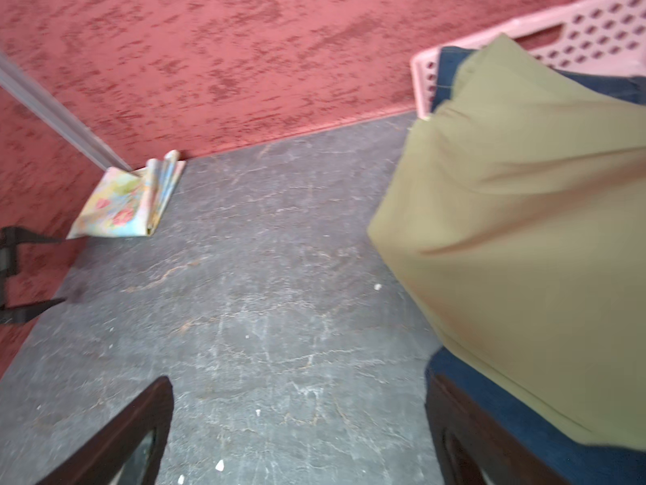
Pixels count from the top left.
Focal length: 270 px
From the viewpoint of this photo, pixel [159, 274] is 17.5 inches away.
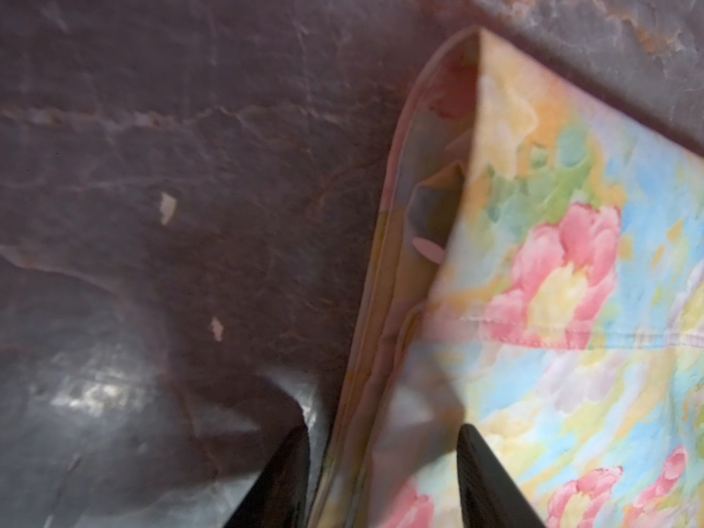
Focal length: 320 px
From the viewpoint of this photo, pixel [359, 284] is 3.7 inches away.
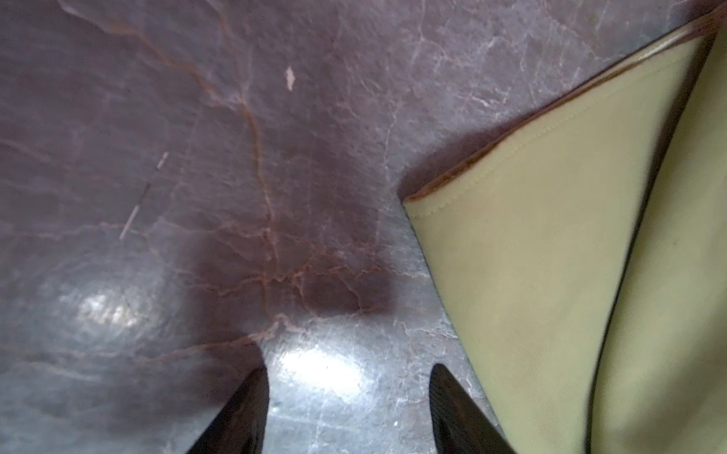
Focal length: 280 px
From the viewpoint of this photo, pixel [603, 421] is 6.6 inches away.
